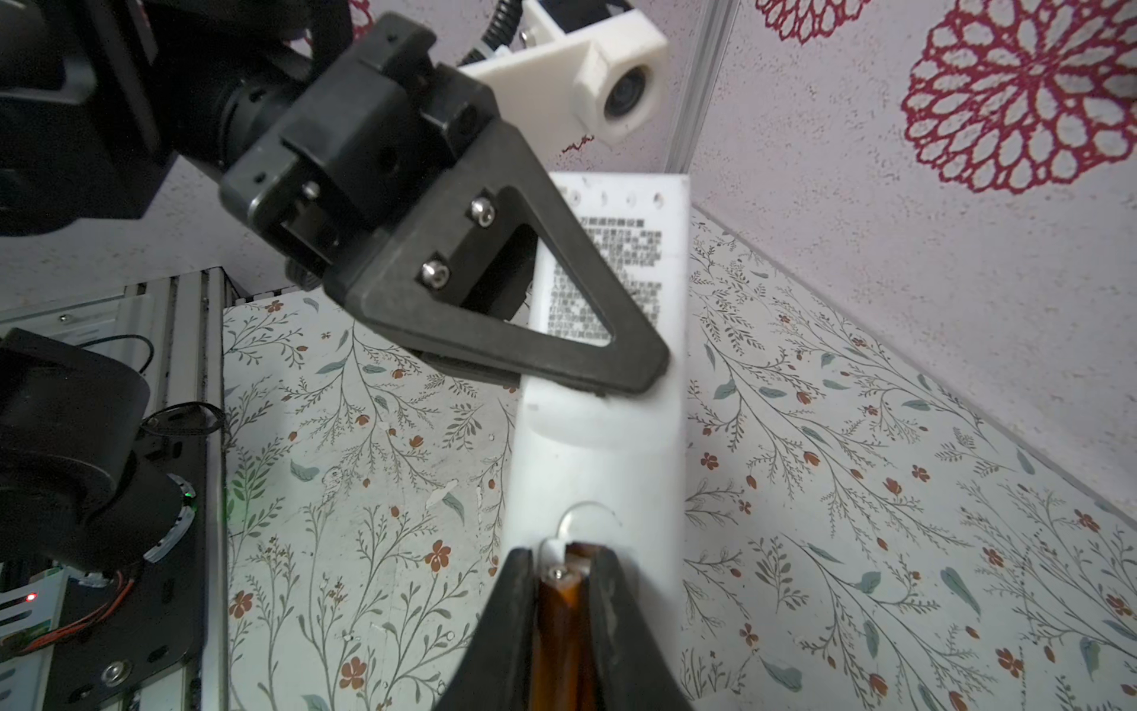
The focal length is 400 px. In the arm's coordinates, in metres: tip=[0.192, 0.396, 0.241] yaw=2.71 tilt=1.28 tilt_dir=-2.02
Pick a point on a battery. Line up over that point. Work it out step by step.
Battery: at (558, 620)
Going straight down, the gripper lands at: (559, 571)
Gap right in the picture ≈ -0.001 m
Gap up in the picture ≈ -0.010 m
Picture right, in the arm's axes = (cos(yaw), sin(yaw)) = (cos(2.71), sin(2.71)) = (-0.908, 0.418)
Picture up, in the arm's axes = (-sin(yaw), cos(yaw)) = (-0.418, -0.908)
Move = gap right · picture right + gap up · picture up = -0.001 · (-0.908, 0.418) + (-0.010) · (-0.418, -0.908) = (0.005, 0.009) m
New position = tip + move = (0.192, 0.396) + (0.005, 0.009) = (0.197, 0.405) m
Length of the move = √(0.005² + 0.009²) = 0.010 m
Lined up before the move (within 0.02 m)? 0.010 < 0.02, so yes
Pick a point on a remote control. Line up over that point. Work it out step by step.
Remote control: at (602, 448)
Going straight down, the gripper lands at: (559, 571)
Gap right in the picture ≈ 0.010 m
Gap up in the picture ≈ 0.026 m
Picture right, in the arm's axes = (cos(yaw), sin(yaw)) = (cos(2.71), sin(2.71)) = (-0.908, 0.418)
Picture up, in the arm's axes = (-sin(yaw), cos(yaw)) = (-0.418, -0.908)
Move = gap right · picture right + gap up · picture up = 0.010 · (-0.908, 0.418) + 0.026 · (-0.418, -0.908) = (-0.020, -0.019) m
New position = tip + move = (0.192, 0.396) + (-0.020, -0.019) = (0.172, 0.377) m
Length of the move = √((-0.020)² + (-0.019)²) = 0.028 m
Lined up before the move (within 0.02 m)? 0.028 ≥ 0.02, so no
